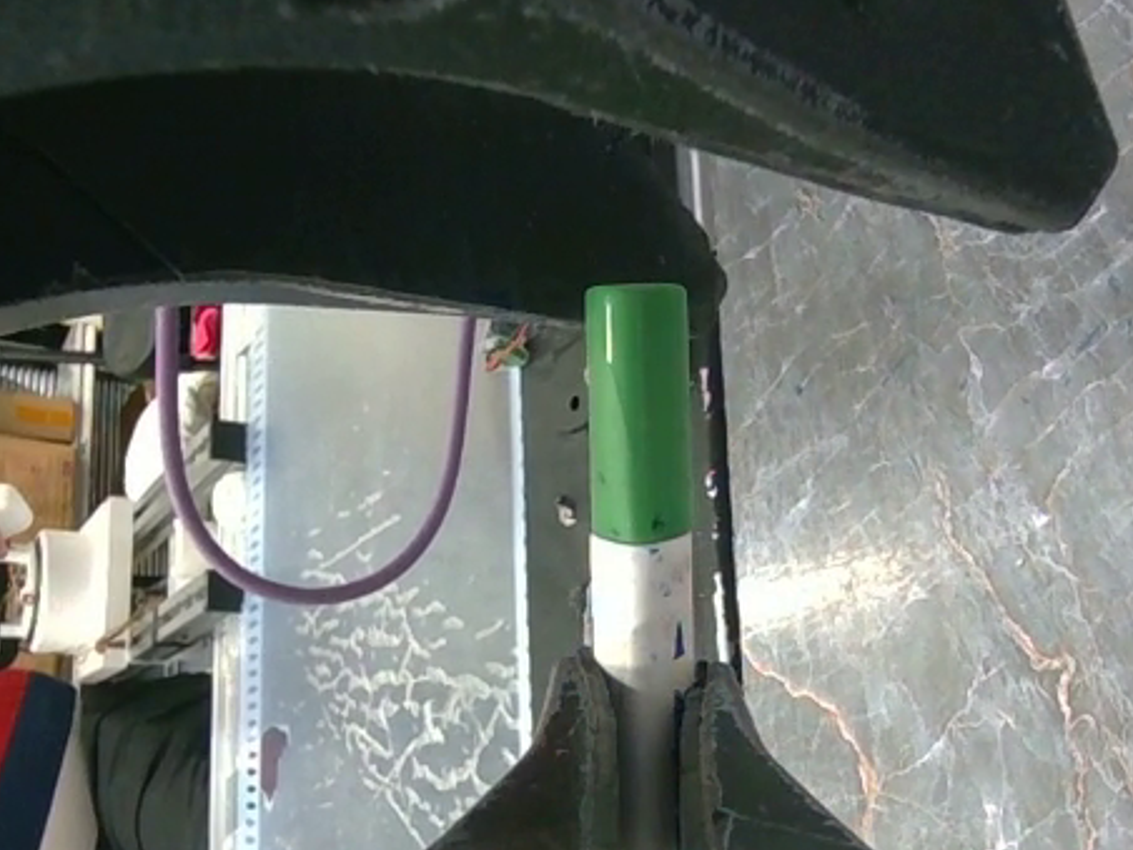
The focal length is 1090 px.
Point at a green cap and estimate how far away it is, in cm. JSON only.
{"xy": [635, 312], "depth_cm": 12.6}
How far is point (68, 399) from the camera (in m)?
3.192
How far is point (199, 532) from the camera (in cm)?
37.6
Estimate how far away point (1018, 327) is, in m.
0.261
